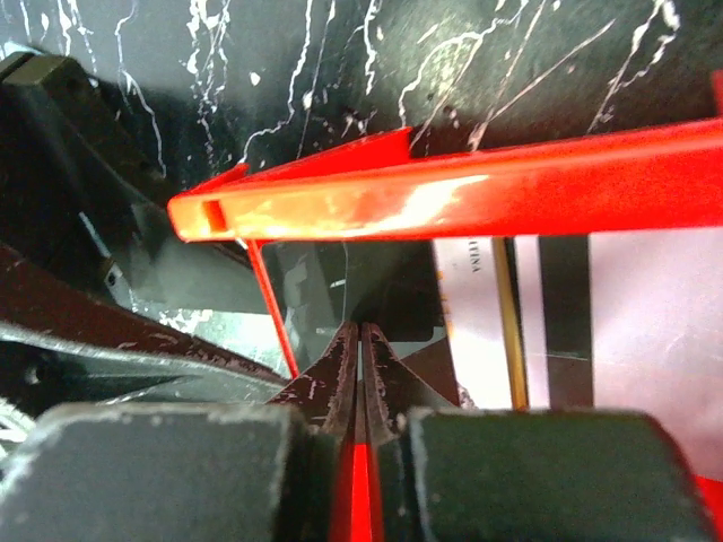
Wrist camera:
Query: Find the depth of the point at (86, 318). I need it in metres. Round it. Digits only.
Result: 0.12
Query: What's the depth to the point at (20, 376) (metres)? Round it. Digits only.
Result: 0.13
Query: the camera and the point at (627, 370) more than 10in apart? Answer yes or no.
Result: no
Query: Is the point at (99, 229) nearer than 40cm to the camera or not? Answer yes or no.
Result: yes
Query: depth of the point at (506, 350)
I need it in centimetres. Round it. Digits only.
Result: 15
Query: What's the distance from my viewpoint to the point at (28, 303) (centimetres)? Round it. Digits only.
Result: 11
